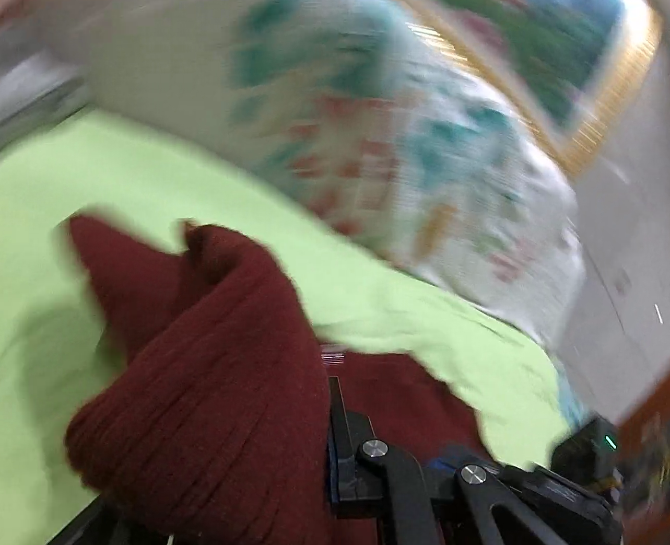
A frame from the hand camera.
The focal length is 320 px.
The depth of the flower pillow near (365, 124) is 43 centimeters.
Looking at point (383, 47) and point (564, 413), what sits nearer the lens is point (383, 47).
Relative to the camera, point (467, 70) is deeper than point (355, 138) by 9 centimeters.
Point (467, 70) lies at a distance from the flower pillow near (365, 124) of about 33 centimeters.
